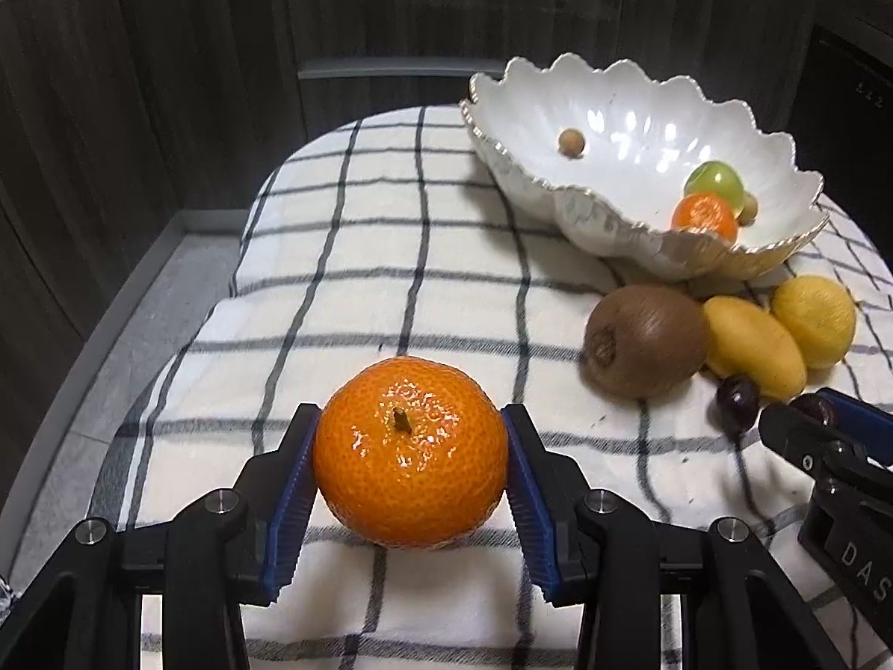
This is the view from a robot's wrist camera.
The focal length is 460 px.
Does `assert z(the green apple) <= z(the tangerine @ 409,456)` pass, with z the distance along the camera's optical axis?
no
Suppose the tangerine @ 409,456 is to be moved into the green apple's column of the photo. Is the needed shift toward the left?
no
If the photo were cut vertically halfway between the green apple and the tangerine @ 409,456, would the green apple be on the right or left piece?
right
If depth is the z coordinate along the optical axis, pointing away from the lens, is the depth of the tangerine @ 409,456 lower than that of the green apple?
yes
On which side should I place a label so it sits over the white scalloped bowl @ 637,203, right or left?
right
